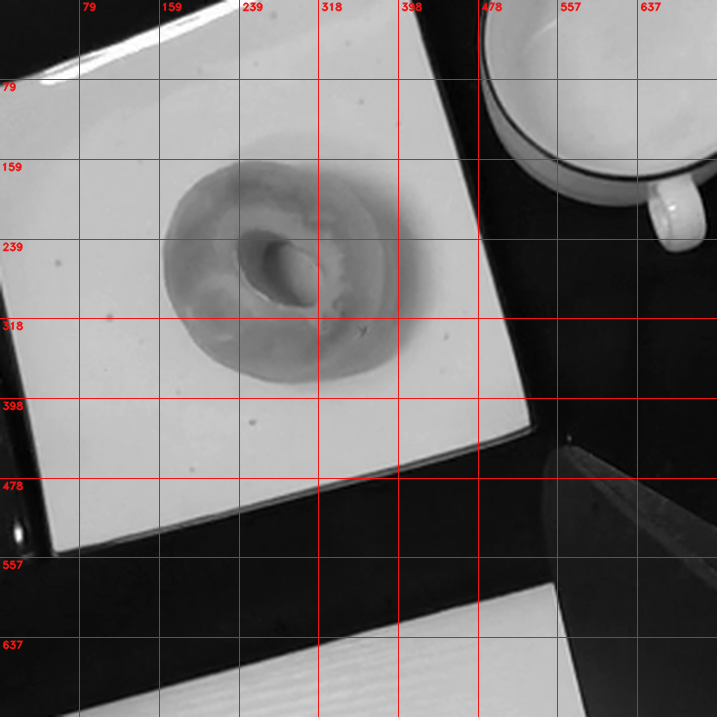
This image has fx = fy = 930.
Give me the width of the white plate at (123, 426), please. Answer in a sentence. The white plate at (123, 426) is roughly 20.9 centimeters across.
